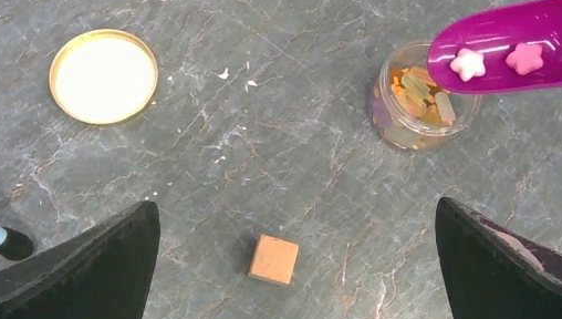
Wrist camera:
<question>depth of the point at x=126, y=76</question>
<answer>Roughly 407 mm.</answer>
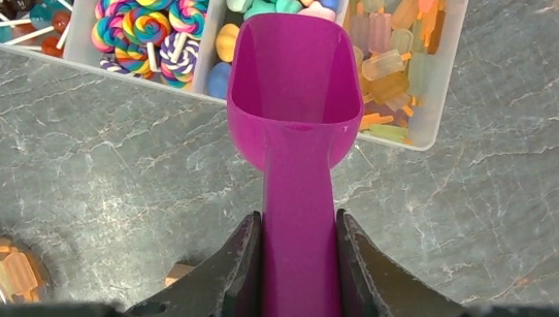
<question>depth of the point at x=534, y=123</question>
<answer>Roughly 320 mm.</answer>
